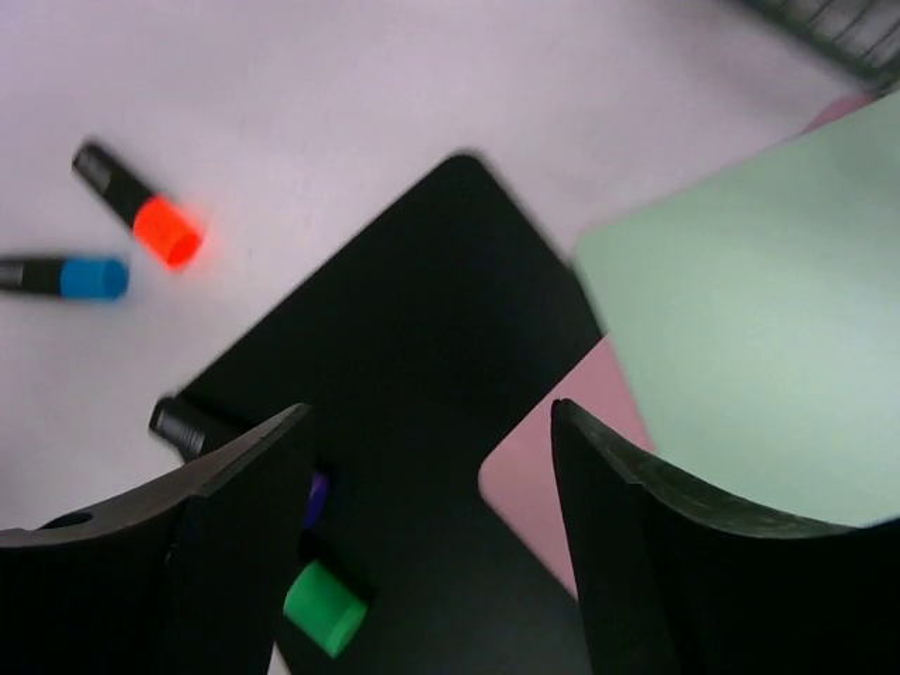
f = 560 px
Question: Sorting the image centre and the orange-capped marker located at (141, 208) by x ascending, which comes first, the centre or the object?
Answer: the object

Question: To separate the blue-capped marker located at (63, 277) from the gripper, is it good advice to move the blue-capped marker located at (63, 277) toward the camera image's right?
Answer: no

